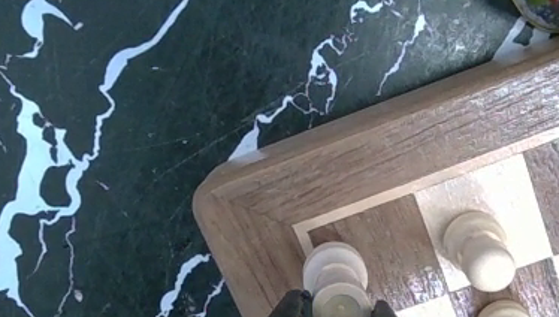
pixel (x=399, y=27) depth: 0.185m
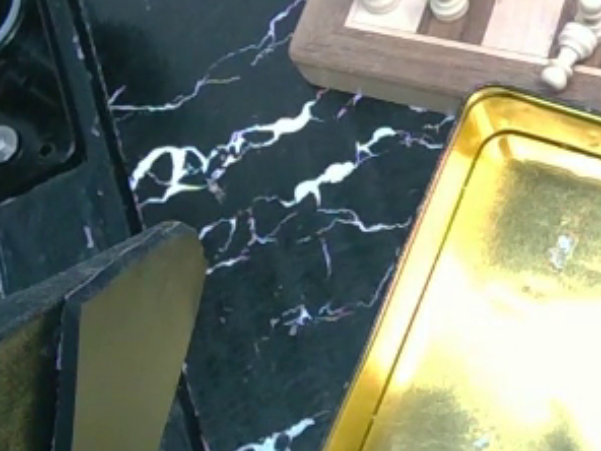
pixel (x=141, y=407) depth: 0.134m
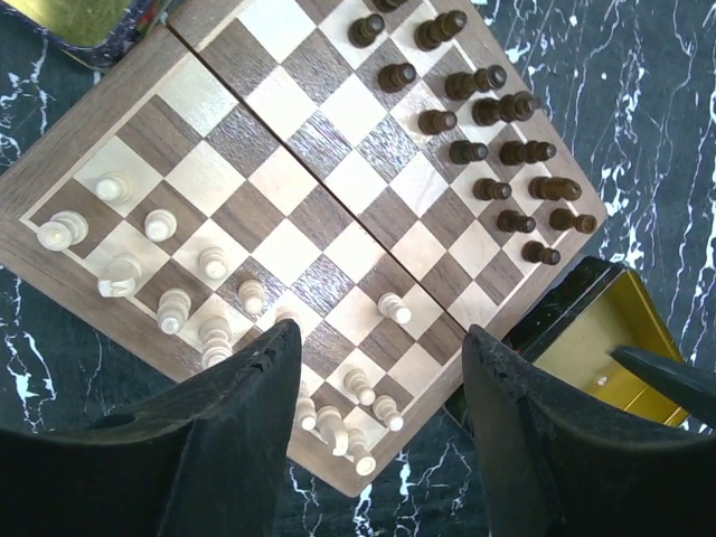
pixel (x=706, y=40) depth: 0.378m
